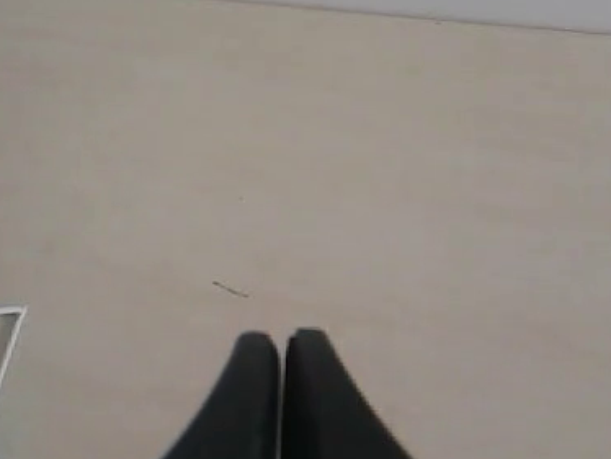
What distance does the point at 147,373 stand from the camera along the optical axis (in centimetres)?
44.1

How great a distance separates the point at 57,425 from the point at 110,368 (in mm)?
38

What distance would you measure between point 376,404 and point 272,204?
0.139 m

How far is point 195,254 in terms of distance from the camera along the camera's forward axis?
0.481m

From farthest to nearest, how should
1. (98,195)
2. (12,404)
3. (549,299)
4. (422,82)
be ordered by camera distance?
1. (422,82)
2. (98,195)
3. (549,299)
4. (12,404)

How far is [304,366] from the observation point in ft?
0.343

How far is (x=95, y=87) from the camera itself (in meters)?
0.553

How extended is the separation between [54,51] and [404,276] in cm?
30.1

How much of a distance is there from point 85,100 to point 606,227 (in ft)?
1.142

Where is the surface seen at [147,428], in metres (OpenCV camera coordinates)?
(-0.082, 0.103, 0.425)

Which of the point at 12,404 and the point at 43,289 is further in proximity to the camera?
the point at 43,289

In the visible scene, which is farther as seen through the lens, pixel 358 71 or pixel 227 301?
pixel 358 71

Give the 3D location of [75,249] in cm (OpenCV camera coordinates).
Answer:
(-13.8, 1.2, 48.3)

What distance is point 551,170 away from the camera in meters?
0.516

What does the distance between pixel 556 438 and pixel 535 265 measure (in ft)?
0.333

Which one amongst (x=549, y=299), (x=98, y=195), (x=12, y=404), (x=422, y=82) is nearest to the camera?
(x=12, y=404)

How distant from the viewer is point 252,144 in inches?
20.72

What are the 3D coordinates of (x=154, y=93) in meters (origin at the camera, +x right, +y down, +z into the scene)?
(-0.105, -0.094, 0.550)

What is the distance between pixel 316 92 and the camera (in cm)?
55.2

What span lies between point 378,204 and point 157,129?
156mm

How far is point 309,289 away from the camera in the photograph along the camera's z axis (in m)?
0.468

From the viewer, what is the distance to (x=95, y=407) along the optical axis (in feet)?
1.414

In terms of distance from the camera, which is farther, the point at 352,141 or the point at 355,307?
the point at 352,141
